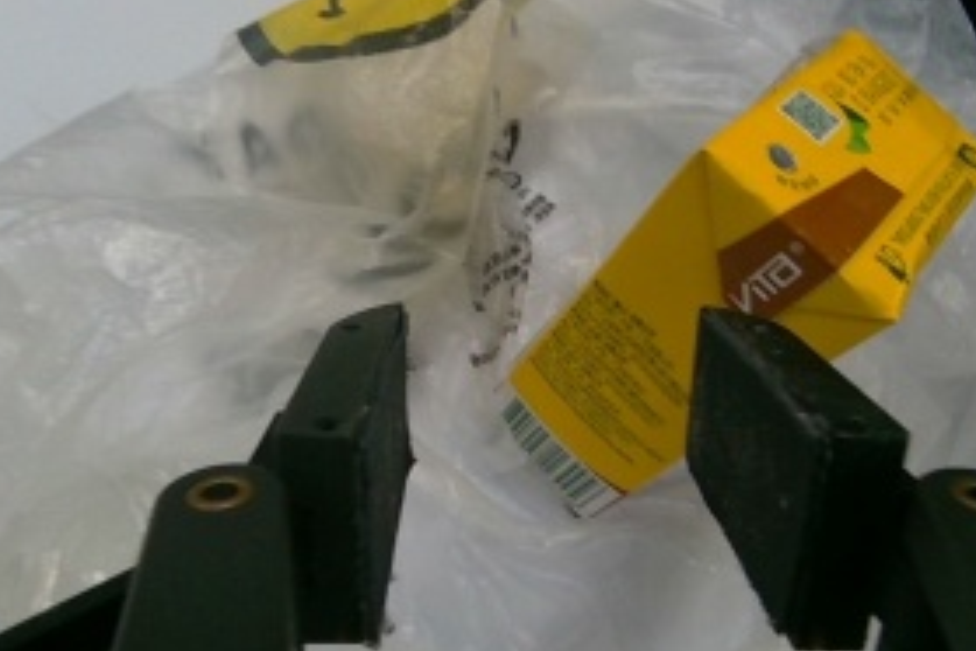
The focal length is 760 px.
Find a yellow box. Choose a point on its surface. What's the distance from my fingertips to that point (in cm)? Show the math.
Where the fingertips would meet: pixel (543, 370), depth ≈ 11.2 cm
Yellow box: pixel (792, 229), depth ≈ 11.6 cm
Forward = object depth - fingertip depth = 11.6 - 11.2 = 0.4 cm
Right of the fingertips ≈ 3.8 cm
Down from the fingertips ≈ -2.2 cm
Distance = sqrt(forward^2 + right^2 + down^2) = sqrt(0.4^2 + 3.8^2 + (-2.2)^2) = 4.4 cm
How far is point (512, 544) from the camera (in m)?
0.191
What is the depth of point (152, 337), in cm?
18.8
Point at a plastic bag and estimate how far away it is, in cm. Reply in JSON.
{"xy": [288, 190], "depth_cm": 21.1}
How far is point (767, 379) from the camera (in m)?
0.085
